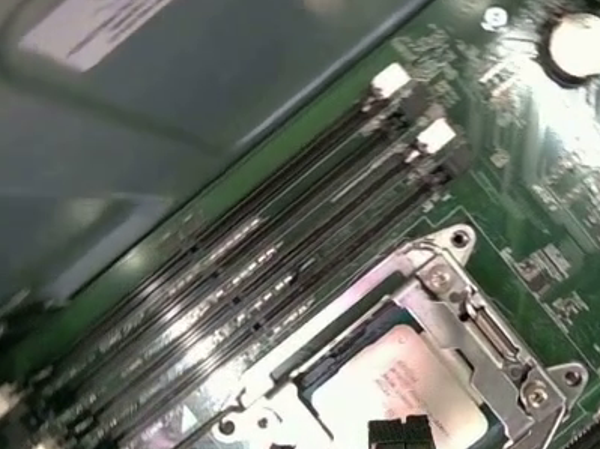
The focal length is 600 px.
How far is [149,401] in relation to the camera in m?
0.195

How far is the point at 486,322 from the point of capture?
0.175 m

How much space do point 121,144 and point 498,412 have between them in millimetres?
130

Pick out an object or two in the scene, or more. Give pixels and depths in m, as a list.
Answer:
- socket (334, 364): 0.184 m

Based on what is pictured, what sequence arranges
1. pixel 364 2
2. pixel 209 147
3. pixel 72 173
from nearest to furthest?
pixel 72 173
pixel 364 2
pixel 209 147

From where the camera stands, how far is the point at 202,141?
15.7 centimetres

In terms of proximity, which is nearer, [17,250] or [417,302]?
[17,250]

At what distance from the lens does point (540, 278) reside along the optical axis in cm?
17.9

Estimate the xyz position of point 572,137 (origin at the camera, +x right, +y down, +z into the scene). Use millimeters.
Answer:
(85, -27, 177)

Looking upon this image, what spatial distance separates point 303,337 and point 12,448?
0.100m

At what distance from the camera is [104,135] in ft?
0.375

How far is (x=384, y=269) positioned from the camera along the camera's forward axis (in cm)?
18.3

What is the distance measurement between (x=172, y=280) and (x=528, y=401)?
0.115 meters

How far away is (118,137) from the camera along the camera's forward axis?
0.119 meters

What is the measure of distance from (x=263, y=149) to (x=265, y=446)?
0.092 metres

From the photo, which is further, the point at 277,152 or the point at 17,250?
the point at 277,152

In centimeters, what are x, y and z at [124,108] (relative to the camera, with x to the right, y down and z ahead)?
(-3.1, -2.1, 10.9)

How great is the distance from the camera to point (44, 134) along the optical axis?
0.322 ft
